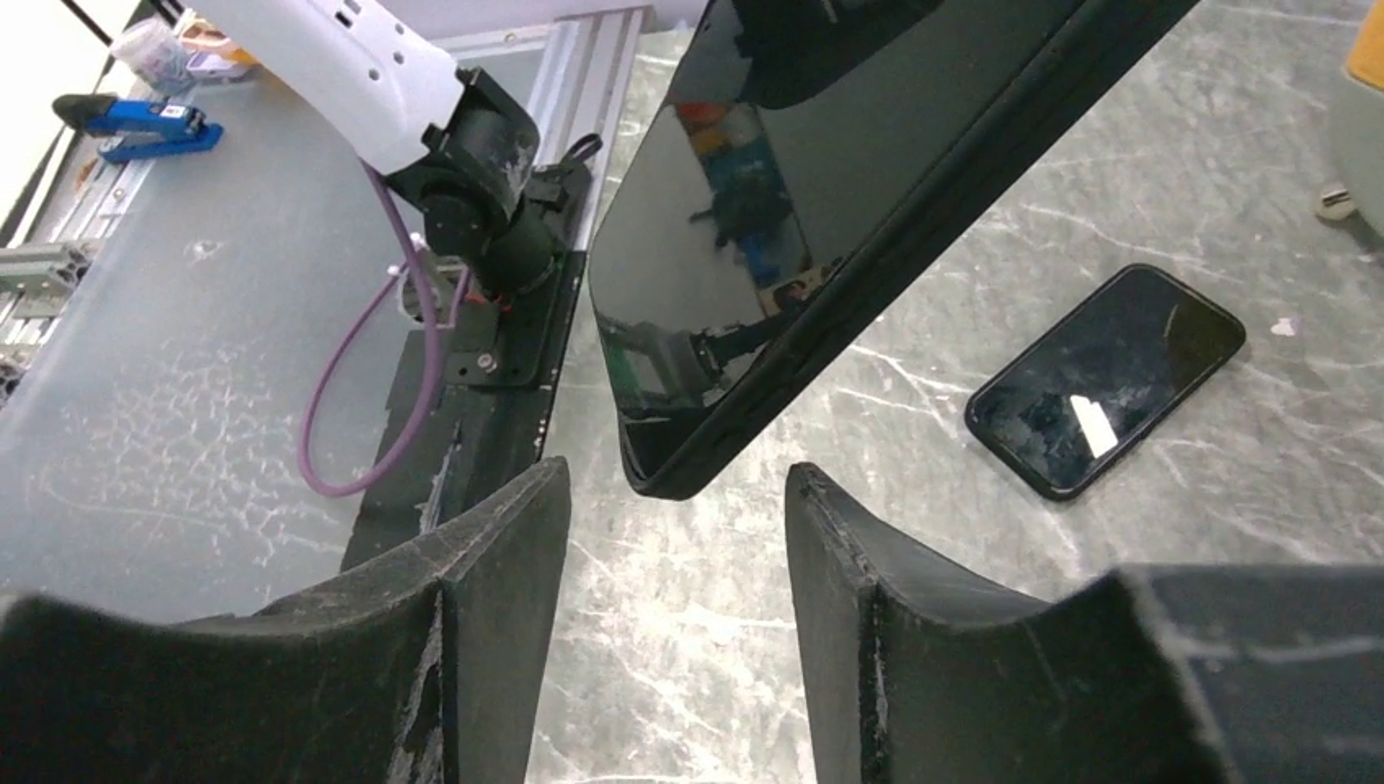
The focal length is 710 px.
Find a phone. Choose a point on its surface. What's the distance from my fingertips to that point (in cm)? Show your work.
Where the fingertips would meet: pixel (677, 478), depth ≈ 14.9 cm
Phone: pixel (1097, 383), depth ≈ 39.0 cm
Ahead = object depth − fingertip depth = 39.0 − 14.9 = 24.1 cm
Right of the fingertips ≈ 22.3 cm
Down from the fingertips ≈ -2.2 cm
Distance = √(ahead² + right² + down²) = √(24.1² + 22.3² + (-2.2)²) = 32.9 cm
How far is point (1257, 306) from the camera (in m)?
0.402
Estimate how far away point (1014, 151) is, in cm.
8.2
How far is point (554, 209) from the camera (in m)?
0.548
